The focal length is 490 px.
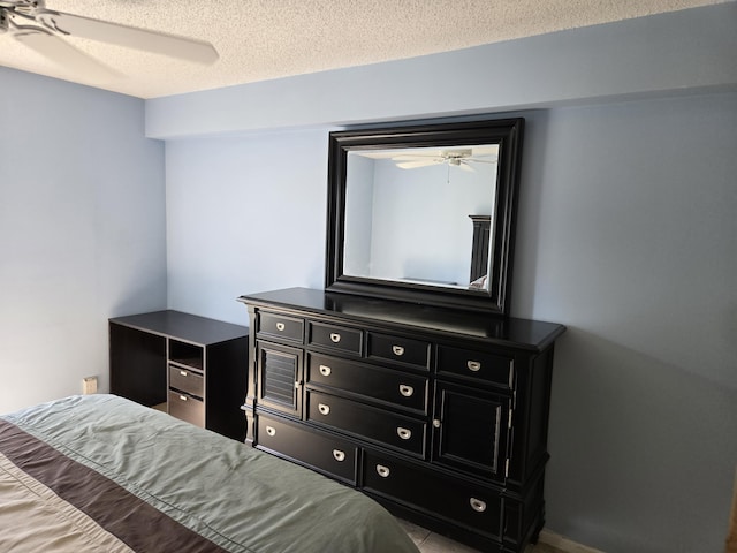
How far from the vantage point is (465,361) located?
211cm

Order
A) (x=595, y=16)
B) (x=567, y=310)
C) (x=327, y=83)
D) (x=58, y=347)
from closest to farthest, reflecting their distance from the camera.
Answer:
(x=595, y=16) < (x=567, y=310) < (x=327, y=83) < (x=58, y=347)

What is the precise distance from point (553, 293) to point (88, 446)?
2.03 meters

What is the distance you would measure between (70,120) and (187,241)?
1.11 metres

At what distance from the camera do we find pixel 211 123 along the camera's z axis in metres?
3.30

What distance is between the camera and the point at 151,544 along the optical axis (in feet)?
4.11

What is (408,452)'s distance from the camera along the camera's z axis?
229cm

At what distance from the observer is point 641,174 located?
2.09 m

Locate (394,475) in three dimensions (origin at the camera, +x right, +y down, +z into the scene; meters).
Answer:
(0.12, 0.95, 2.35)

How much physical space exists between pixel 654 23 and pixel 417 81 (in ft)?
3.37

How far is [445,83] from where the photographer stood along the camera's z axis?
2.37 meters

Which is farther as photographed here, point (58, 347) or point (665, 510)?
point (58, 347)

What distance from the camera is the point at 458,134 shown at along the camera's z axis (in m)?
2.46

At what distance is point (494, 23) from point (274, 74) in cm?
137

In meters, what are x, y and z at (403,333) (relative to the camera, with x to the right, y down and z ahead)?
(0.16, 0.26, 2.23)

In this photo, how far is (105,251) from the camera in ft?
11.7

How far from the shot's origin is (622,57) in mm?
1965

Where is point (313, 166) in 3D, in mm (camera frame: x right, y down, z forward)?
(-345, -693, 3088)

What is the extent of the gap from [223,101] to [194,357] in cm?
173

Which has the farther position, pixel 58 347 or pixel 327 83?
pixel 58 347

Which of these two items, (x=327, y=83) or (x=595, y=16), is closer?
(x=595, y=16)

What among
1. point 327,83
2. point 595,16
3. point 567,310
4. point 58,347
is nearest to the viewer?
point 595,16

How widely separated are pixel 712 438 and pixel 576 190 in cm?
117
